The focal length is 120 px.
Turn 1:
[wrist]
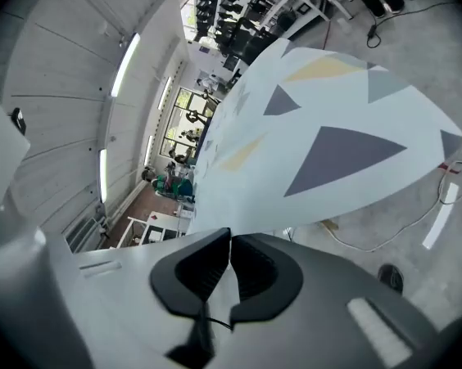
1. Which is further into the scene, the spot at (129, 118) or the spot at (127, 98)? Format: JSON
{"value": "spot at (129, 118)"}
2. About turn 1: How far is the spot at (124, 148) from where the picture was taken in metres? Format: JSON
{"value_m": 2.65}
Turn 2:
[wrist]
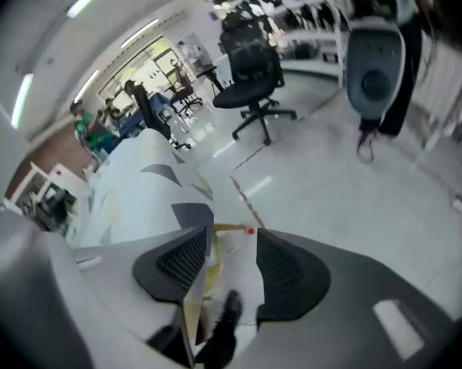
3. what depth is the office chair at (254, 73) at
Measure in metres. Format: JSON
{"value_m": 0.88}
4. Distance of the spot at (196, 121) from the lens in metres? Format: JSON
{"value_m": 1.98}
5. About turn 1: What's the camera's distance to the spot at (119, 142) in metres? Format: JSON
{"value_m": 2.38}
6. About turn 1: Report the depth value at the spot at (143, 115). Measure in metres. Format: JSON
{"value_m": 2.96}
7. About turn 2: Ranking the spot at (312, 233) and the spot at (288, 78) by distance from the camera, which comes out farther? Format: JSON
{"value": "spot at (288, 78)"}
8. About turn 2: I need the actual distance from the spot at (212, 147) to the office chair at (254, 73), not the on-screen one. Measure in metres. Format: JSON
{"value_m": 0.90}
